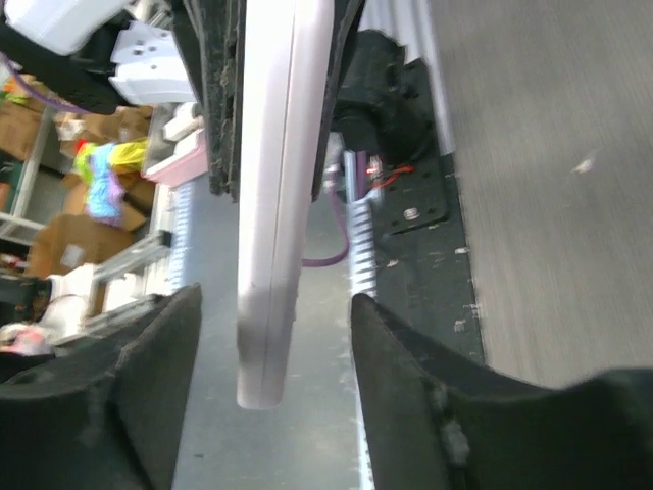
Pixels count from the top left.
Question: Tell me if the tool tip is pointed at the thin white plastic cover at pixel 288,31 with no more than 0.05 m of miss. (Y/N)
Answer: N

